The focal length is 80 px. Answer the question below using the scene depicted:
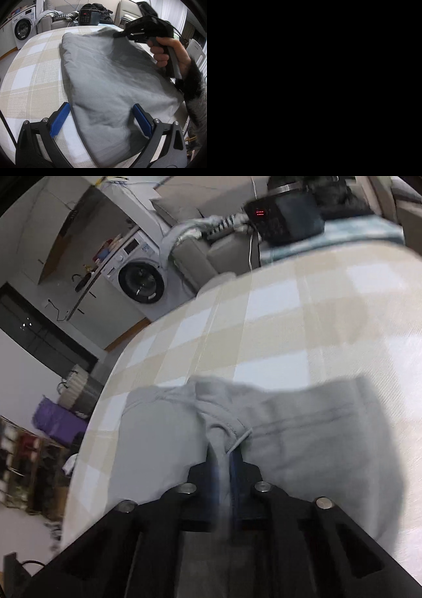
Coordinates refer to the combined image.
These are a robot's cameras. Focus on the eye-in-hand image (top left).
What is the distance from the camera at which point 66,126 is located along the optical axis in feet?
0.331

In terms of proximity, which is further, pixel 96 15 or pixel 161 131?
pixel 96 15

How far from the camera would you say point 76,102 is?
0.109m

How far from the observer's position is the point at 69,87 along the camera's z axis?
0.156 m

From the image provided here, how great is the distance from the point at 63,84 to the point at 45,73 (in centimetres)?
6.9

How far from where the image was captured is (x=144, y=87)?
0.147 m

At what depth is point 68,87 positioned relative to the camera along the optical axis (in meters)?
0.156

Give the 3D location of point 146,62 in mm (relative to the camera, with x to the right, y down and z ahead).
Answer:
(125, -54, 191)

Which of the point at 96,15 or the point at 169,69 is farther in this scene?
the point at 96,15

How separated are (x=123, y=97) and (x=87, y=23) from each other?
1.054 metres

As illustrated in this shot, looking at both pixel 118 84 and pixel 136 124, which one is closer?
pixel 136 124

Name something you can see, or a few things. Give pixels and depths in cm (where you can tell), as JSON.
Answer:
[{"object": "black electric cooker", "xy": [89, 16], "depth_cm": 74.0}, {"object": "small grey garment", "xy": [103, 80]}, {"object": "beige checked table", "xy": [32, 77], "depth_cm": 15.4}, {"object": "washing machine", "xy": [23, 29]}]

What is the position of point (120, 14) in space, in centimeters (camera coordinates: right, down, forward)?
(65.9, -226.4, 191.5)

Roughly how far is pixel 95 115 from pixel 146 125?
2.62 inches

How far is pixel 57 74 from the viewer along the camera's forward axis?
0.174 metres

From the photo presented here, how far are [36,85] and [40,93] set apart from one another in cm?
2.9

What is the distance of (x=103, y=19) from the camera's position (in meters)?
1.000

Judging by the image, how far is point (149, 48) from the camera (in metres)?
0.367
